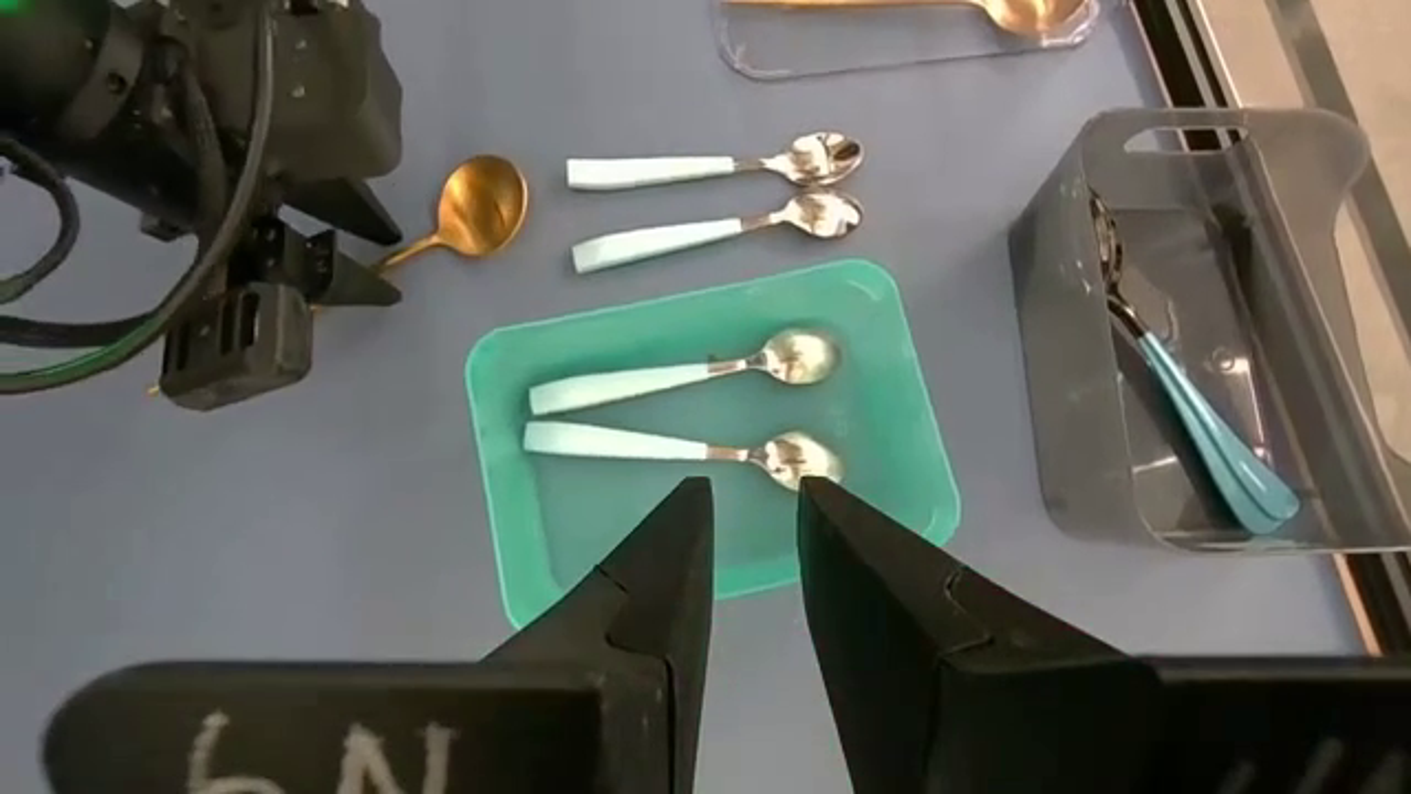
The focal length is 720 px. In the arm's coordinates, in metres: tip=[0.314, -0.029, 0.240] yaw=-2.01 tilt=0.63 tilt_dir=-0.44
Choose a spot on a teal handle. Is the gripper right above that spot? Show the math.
Teal handle: at (1262, 499)
Going straight down, the gripper lands at: (721, 568)
Error right in the image ≈ 0.264 m
Error up in the image ≈ 0.033 m
Image right, in the arm's axes = (cos(yaw), sin(yaw)) = (cos(-2.01), sin(-2.01)) = (-0.425, -0.905)
Image up, in the arm's axes = (-sin(yaw), cos(yaw)) = (0.905, -0.425)
Move = error right × image right + error up × image up = 0.264 × (-0.425, -0.905) + 0.033 × (0.905, -0.425) = (-0.082, -0.253) m
Goal = tip + move = (0.314, -0.029) + (-0.082, -0.253) = (0.232, -0.282) m
Length of the move = √((-0.082)² + (-0.253)²) = 0.266 m
Lined up (within 0.02 m)? 0.266 ≥ 0.02, so no
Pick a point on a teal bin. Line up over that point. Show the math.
Teal bin: at (565, 503)
Going straight down, the gripper lands at: (721, 568)
Error right in the image ≈ -0.075 m
Error up in the image ≈ 0.030 m
Image right, in the arm's axes = (cos(yaw), sin(yaw)) = (cos(-2.01), sin(-2.01)) = (-0.425, -0.905)
Image up, in the arm's axes = (-sin(yaw), cos(yaw)) = (0.905, -0.425)
Move = error right × image right + error up × image up = -0.075 × (-0.425, -0.905) + 0.030 × (0.905, -0.425) = (0.059, 0.055) m
Goal = tip + move = (0.314, -0.029) + (0.059, 0.055) = (0.373, 0.026) m
Length of the move = √(0.059² + 0.055²) = 0.081 m
Lined up before the move (within 0.02 m)? 0.081 ≥ 0.02, so no
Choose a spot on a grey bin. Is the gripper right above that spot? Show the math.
Grey bin: at (1226, 210)
Going straight down, the gripper lands at: (721, 568)
Error right in the image ≈ 0.273 m
Error up in the image ≈ 0.188 m
Image right, in the arm's axes = (cos(yaw), sin(yaw)) = (cos(-2.01), sin(-2.01)) = (-0.425, -0.905)
Image up, in the arm's axes = (-sin(yaw), cos(yaw)) = (0.905, -0.425)
Move = error right × image right + error up × image up = 0.273 × (-0.425, -0.905) + 0.188 × (0.905, -0.425) = (0.054, -0.327) m
Goal = tip + move = (0.314, -0.029) + (0.054, -0.327) = (0.368, -0.356) m
Length of the move = √(0.054² + (-0.327)²) = 0.331 m
Lined up (within 0.02 m)? 0.331 ≥ 0.02, so no
